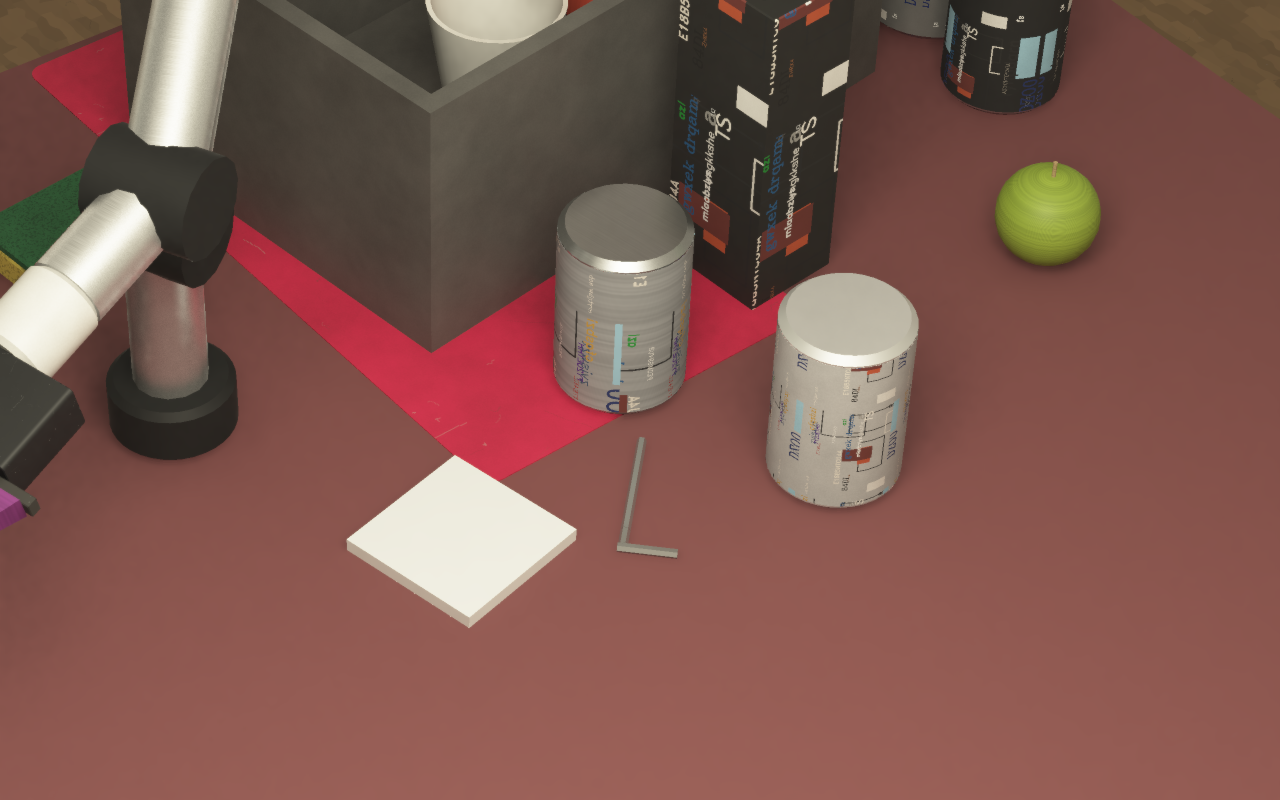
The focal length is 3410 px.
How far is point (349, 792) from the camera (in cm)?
167.7
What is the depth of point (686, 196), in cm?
194.8
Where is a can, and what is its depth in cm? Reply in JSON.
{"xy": [840, 389], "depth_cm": 177.3}
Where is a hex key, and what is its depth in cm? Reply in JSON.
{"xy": [630, 508], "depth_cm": 182.4}
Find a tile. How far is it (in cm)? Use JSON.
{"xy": [461, 540], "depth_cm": 179.7}
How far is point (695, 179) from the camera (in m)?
1.934
